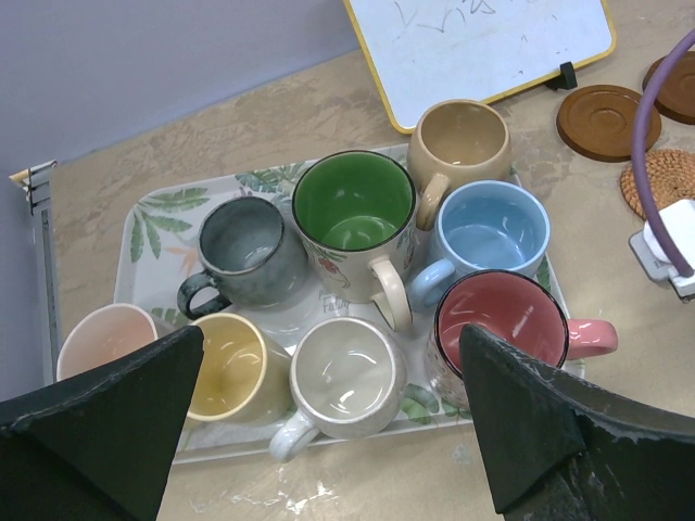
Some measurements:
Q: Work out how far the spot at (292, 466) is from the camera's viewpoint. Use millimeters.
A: The camera is 371 mm from the spot at (292, 466).
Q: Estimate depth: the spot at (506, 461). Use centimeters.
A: Around 10.6 cm.
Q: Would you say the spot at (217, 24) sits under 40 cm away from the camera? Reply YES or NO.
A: NO.
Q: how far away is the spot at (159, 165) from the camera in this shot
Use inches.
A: About 21.6 in.
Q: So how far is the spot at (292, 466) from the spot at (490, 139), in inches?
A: About 14.1 in.
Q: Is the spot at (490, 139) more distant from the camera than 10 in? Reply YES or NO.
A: YES.
